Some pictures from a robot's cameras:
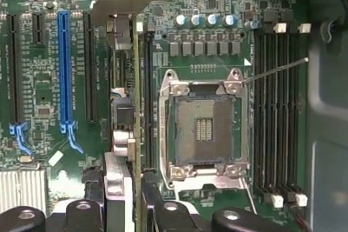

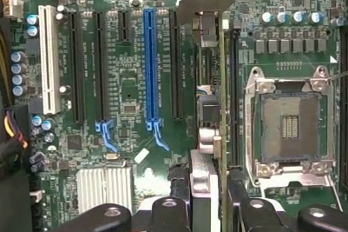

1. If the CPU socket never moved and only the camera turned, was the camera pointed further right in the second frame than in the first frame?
No
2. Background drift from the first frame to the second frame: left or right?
Right
